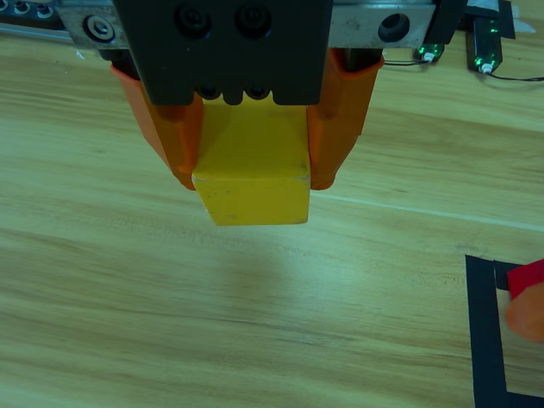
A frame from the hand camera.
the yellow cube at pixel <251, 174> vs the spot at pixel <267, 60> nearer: The spot at pixel <267, 60>
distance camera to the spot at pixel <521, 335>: 21.8 cm
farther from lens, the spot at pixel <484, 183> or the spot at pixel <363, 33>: The spot at pixel <484, 183>
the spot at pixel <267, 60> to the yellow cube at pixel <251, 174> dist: 5.4 cm
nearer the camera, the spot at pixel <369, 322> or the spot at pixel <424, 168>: The spot at pixel <369, 322>
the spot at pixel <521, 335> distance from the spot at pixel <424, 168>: 12.9 cm
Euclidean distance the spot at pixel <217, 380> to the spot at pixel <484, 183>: 24.1 cm
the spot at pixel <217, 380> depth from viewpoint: 20.4 cm
